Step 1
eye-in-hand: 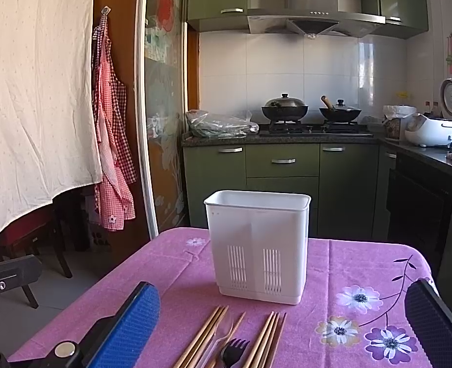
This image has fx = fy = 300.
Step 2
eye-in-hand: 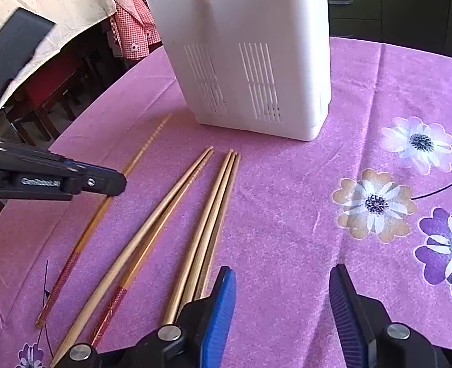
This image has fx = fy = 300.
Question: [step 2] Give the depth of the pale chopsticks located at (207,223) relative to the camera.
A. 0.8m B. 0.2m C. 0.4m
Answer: B.

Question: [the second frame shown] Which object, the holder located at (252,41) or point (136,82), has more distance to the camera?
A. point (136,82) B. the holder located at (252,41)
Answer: A.

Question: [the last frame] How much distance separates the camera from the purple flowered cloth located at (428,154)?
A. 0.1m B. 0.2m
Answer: B.

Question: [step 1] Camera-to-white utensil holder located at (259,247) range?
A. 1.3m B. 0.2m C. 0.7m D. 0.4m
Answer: D.

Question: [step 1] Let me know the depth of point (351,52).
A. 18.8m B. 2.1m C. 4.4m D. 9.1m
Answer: B.

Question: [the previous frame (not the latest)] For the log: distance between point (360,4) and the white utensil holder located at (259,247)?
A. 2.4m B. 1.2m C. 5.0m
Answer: A.

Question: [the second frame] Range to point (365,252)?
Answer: 0.2m

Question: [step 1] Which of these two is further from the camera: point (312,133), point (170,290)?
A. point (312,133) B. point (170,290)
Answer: A.

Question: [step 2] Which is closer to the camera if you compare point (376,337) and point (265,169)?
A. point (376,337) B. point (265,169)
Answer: A.

